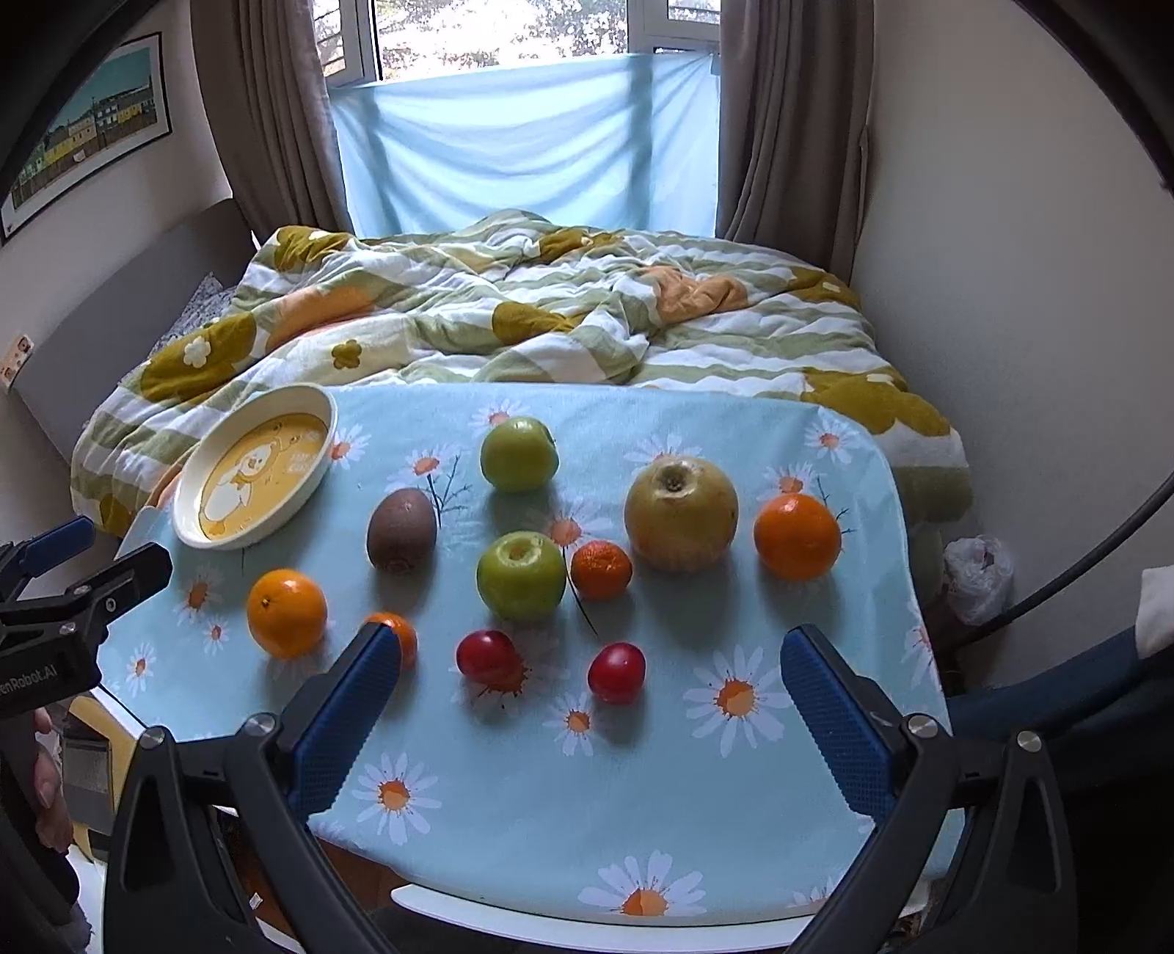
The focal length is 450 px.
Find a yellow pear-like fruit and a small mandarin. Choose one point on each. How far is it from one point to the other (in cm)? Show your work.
Yellow pear-like fruit: at (681, 523), depth ≈ 25.0 cm
Small mandarin: at (600, 569), depth ≈ 25.7 cm
Offset in the image plane ≈ 5.2 cm
Depth offset = 25.7 − 25.0 = 0.7 cm
Distance = √(offset in the image plane² + depth offset²) = √(5.2² + 0.7²) = 5.2 cm
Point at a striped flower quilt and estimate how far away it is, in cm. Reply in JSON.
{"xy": [529, 309], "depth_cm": 76.7}
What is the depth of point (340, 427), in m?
0.391
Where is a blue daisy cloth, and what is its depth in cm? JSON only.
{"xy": [514, 793], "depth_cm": 20.3}
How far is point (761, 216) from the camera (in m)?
1.111
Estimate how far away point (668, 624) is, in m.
0.264
